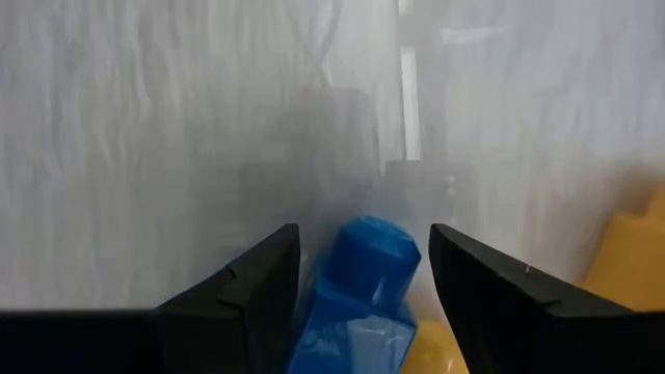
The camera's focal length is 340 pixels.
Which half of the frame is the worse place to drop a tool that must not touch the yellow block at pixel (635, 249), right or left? right
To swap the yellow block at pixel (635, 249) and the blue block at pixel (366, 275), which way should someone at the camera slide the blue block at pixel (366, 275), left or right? right
